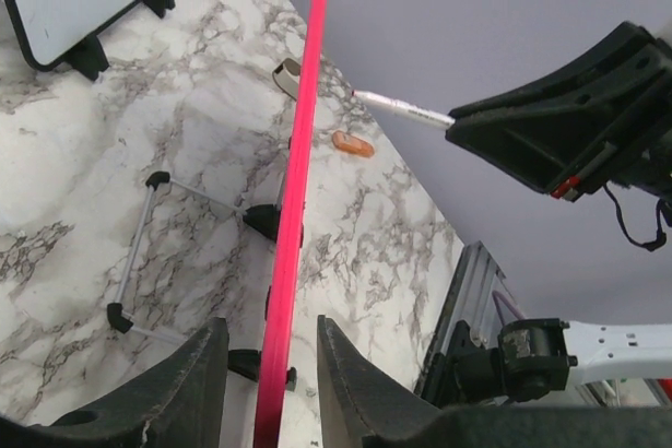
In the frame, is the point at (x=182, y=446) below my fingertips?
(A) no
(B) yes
(B) yes
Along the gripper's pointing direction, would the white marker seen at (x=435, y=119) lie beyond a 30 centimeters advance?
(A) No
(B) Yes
(A) No
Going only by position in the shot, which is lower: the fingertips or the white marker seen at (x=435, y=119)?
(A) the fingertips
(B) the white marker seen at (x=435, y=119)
(A) the fingertips
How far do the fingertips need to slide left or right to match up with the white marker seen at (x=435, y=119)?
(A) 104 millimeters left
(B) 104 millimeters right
(B) 104 millimeters right
